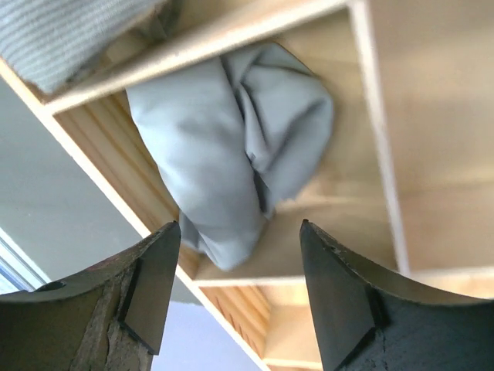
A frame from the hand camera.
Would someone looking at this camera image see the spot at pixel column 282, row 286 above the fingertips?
No
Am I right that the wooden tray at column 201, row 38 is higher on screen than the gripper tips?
Yes
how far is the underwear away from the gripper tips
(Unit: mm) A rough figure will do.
Approx. 38 mm
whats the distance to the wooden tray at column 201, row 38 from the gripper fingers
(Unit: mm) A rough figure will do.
Approx. 88 mm
